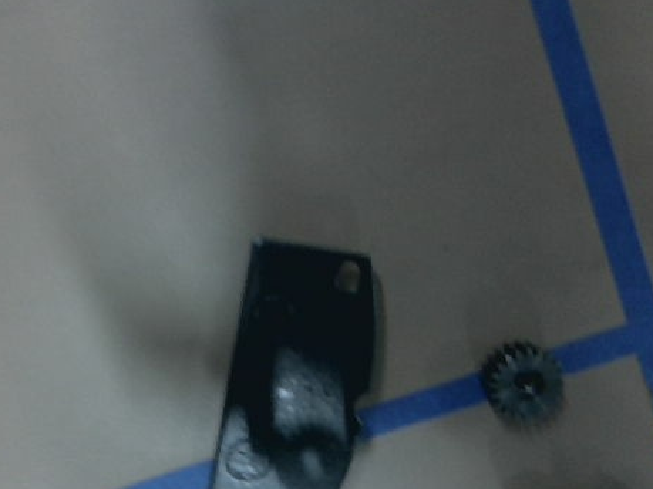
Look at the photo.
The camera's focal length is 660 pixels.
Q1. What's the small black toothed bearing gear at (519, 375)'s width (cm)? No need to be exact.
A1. 2 centimeters

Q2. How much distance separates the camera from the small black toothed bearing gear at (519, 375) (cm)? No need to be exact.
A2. 19 centimeters

